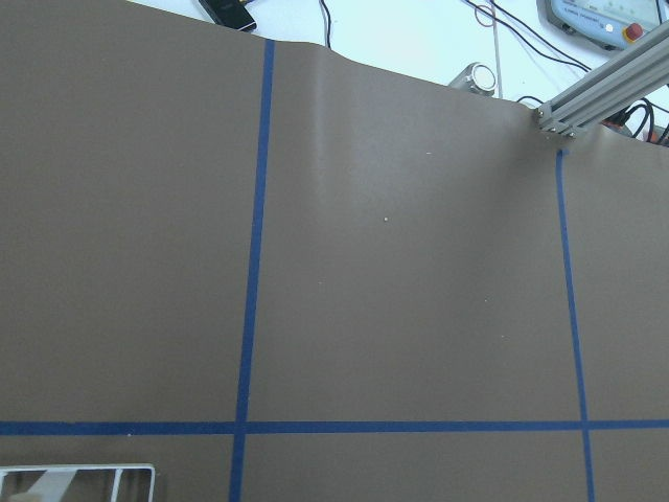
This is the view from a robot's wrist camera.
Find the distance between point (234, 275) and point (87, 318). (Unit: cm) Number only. 12.7
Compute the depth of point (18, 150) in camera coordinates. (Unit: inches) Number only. 16.2
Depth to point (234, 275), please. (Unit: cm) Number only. 45.4
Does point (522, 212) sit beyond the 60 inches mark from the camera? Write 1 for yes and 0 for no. 0
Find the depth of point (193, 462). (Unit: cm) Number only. 40.4
